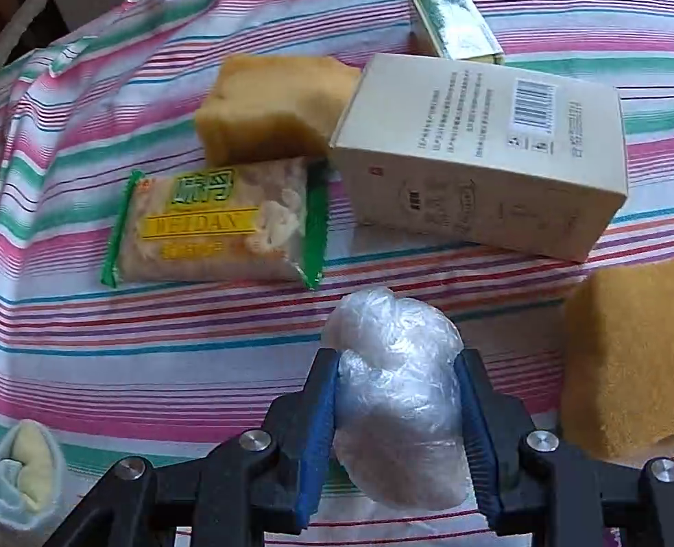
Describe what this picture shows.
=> A black gripper with blue pads holds a bundle of clear plastic above a striped cloth, where a green-edged food packet, a pale cardboard box and two yellowish sponge-like blocks are lying.
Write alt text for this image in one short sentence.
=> Robot gripper grasping crumpled clear plastic over a striped cloth with assorted items.
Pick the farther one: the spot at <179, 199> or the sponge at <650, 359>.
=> the spot at <179, 199>
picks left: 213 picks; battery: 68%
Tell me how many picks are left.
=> 213 picks
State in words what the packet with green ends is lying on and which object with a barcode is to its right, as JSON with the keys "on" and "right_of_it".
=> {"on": "striped cloth", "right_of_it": "cardboard box"}
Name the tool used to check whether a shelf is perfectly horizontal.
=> A spirit level
